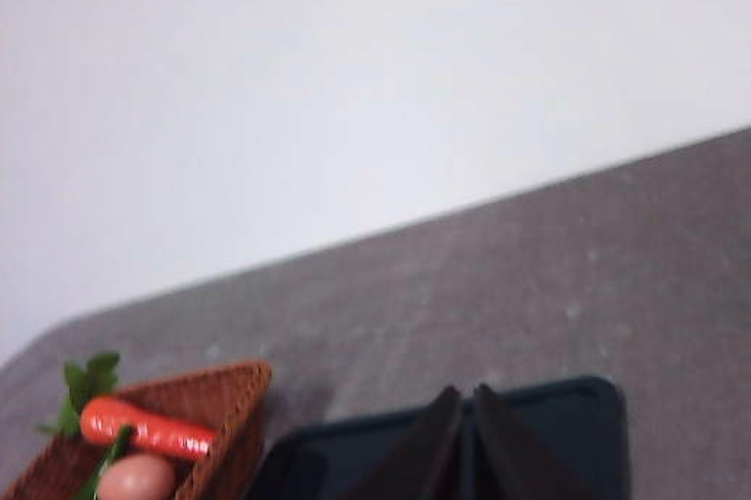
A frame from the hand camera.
closest to end effector among the basket at (208, 460) and the black tray at (570, 439)	black tray
